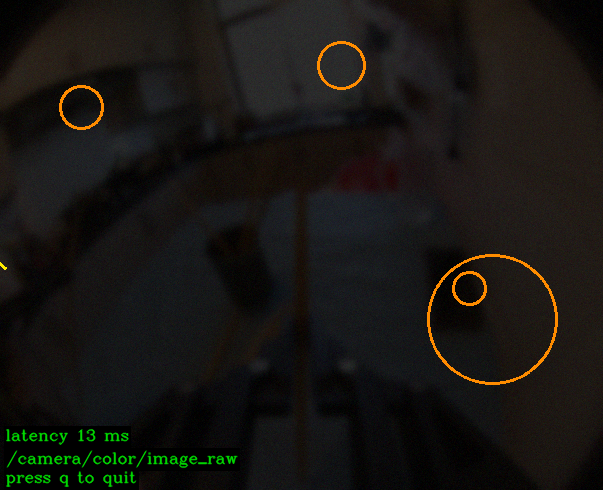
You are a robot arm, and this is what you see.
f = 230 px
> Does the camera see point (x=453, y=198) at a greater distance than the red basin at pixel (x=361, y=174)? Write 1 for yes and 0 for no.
0
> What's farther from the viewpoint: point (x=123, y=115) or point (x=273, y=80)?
point (x=273, y=80)
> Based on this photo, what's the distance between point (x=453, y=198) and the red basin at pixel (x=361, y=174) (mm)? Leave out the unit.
421
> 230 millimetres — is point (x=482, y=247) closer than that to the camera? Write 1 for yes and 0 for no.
0
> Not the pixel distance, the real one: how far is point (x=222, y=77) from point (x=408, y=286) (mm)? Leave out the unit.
2277
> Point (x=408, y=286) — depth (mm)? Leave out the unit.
308
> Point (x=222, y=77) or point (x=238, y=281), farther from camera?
point (x=222, y=77)
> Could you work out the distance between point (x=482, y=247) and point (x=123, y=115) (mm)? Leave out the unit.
2278
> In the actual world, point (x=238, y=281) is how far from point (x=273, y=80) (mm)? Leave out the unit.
2075
